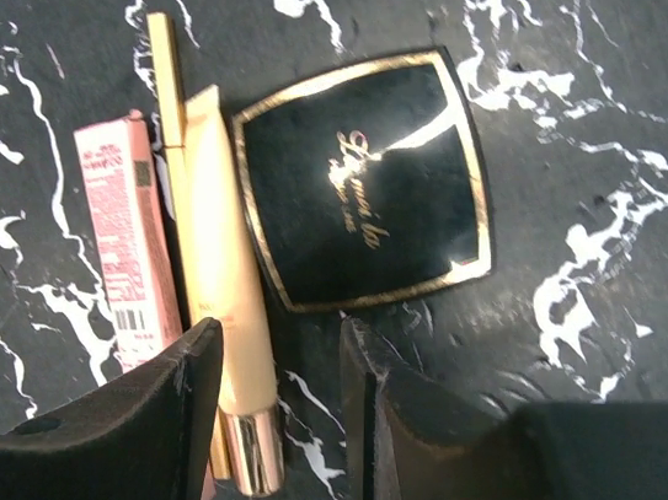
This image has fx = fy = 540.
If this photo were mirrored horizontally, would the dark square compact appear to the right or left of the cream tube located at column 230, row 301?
left
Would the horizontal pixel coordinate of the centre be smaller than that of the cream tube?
no
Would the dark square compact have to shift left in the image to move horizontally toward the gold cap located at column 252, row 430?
yes
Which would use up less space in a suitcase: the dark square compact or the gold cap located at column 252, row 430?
the gold cap
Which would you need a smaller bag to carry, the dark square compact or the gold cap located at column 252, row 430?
the gold cap
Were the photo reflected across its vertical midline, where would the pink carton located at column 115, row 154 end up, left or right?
right
